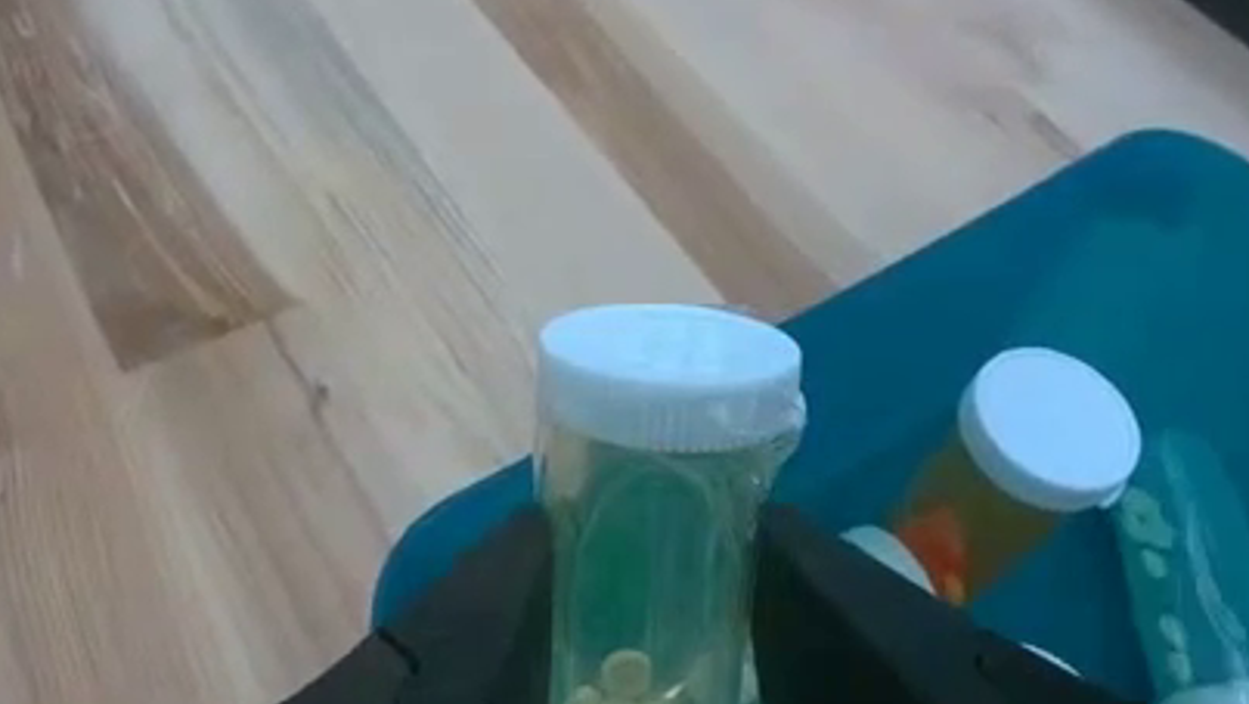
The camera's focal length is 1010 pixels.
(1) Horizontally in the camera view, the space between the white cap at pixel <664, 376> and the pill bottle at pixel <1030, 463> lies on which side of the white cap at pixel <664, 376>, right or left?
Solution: Right.
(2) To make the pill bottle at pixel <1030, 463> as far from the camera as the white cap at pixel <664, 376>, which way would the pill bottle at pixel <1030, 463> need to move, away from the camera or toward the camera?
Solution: Toward the camera.
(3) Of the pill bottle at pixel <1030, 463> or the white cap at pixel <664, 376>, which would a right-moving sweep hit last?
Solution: The pill bottle.
